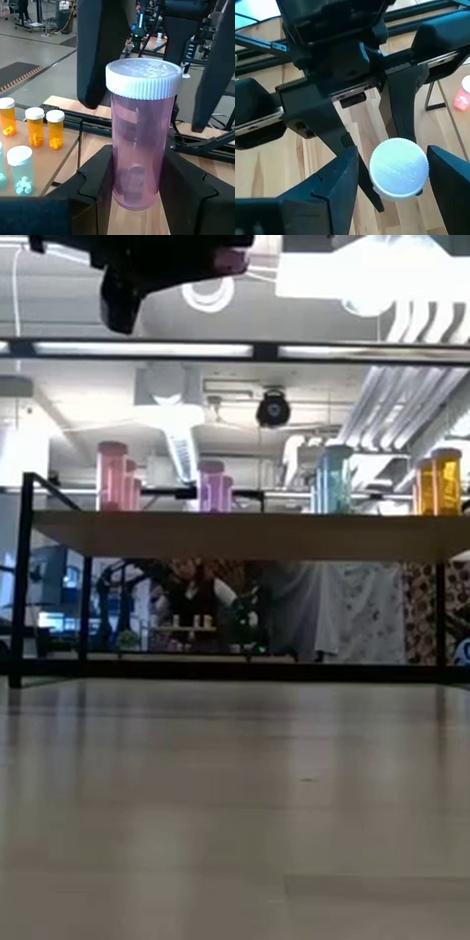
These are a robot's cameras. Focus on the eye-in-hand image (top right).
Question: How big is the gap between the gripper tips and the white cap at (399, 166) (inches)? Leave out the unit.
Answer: 0.6

